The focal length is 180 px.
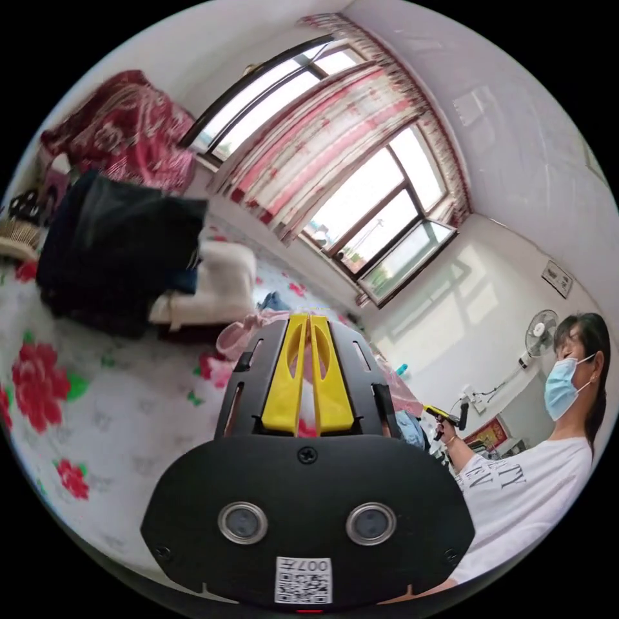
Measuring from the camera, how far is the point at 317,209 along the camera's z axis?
1470 millimetres

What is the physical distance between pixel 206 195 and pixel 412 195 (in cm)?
234.0

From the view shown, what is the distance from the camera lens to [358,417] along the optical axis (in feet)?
0.206

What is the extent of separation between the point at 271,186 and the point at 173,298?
1.374m

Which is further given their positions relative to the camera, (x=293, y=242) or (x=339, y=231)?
(x=339, y=231)

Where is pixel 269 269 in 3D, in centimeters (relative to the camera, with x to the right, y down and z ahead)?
(-35.1, -37.7, 147.8)

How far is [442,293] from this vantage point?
1887 millimetres

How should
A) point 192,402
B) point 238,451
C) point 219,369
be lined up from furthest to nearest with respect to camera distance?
point 219,369
point 192,402
point 238,451

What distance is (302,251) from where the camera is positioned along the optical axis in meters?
1.767

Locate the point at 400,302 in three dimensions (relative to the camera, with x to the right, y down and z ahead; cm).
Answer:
(121.6, -16.0, 226.9)

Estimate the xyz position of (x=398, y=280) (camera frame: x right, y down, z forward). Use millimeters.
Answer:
(1136, -443, 2152)

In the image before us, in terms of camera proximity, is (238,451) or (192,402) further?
(192,402)

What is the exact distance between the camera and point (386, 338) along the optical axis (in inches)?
88.35

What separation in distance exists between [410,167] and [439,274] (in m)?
1.419

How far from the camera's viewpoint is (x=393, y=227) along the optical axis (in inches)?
83.84

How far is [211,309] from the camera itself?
405 millimetres

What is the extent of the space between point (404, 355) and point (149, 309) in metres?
2.297

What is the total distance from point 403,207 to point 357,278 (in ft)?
3.857

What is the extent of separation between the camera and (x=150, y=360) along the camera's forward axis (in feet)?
1.123

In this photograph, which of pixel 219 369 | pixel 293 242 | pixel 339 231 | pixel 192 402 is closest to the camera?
pixel 192 402

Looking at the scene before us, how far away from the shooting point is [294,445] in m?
0.048

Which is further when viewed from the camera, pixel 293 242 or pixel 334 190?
pixel 293 242

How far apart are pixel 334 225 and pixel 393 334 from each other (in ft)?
5.034
